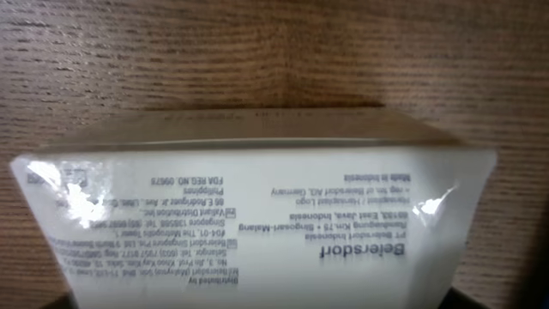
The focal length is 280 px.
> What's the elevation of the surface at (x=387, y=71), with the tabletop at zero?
0.0 inches
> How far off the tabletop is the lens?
3.2 inches
